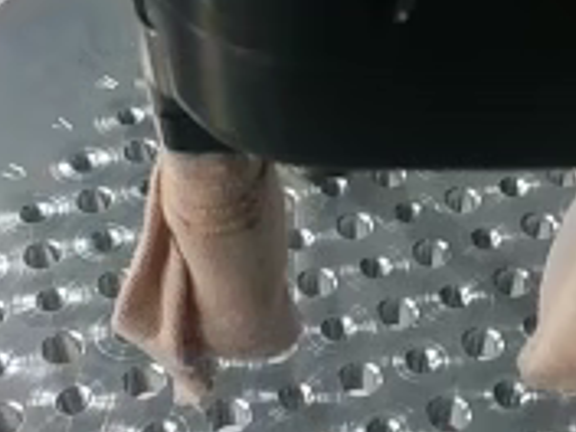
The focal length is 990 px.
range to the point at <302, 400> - 0.205 m
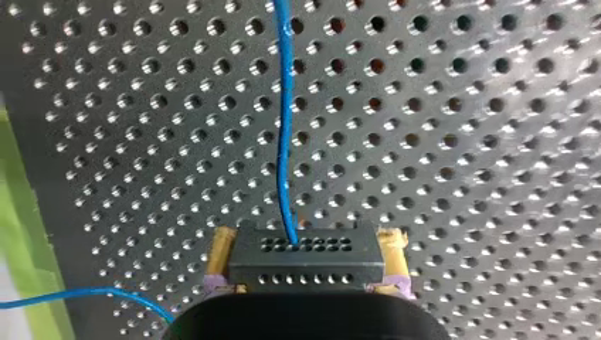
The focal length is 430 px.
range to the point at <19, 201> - 0.292 m
